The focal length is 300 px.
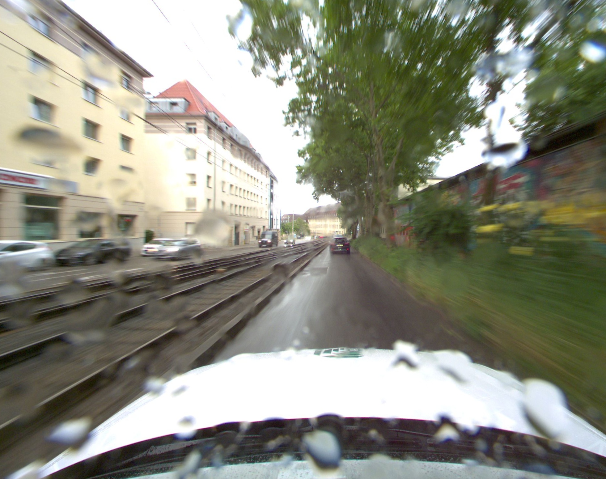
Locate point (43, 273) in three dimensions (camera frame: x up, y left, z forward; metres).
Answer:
(-1.45, 10.99, 14.18)

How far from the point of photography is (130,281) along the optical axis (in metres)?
10.7

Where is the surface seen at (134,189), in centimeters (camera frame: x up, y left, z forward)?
(462, 1557, 2997)

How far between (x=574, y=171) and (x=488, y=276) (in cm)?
613

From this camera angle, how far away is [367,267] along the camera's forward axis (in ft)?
43.4

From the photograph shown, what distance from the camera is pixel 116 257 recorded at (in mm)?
20770

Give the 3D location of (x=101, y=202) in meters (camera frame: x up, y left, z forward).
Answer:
(2.96, 16.04, 26.02)

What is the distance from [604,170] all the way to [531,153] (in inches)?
171

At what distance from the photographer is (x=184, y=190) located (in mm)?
37598

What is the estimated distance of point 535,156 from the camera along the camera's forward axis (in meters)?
9.16

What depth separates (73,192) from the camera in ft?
77.3

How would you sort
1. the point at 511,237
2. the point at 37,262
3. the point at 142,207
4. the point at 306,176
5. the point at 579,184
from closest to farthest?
the point at 511,237 → the point at 579,184 → the point at 37,262 → the point at 142,207 → the point at 306,176

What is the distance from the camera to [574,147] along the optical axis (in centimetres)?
753

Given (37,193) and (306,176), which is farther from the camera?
(306,176)

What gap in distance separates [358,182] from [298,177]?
69.3 ft

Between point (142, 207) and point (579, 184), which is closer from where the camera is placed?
point (579, 184)

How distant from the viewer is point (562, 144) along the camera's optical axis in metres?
7.95

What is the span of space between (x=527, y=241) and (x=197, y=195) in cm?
3655

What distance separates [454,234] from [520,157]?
5325 mm

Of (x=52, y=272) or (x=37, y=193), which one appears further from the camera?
(x=37, y=193)

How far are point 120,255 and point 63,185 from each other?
6.80m

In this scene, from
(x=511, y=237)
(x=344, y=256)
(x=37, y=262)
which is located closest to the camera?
(x=511, y=237)

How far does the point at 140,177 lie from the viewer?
30775 millimetres
